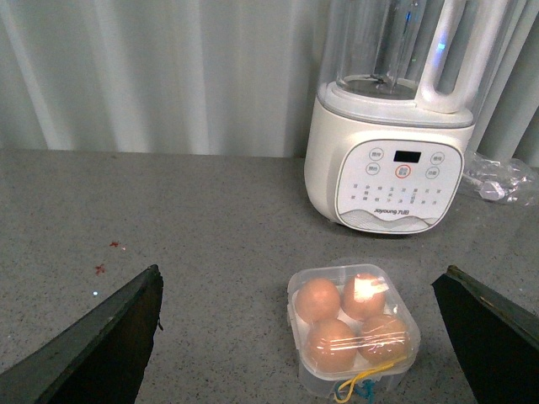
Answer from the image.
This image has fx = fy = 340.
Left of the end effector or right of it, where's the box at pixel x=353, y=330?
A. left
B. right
B. right

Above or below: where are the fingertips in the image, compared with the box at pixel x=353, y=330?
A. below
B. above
B. above

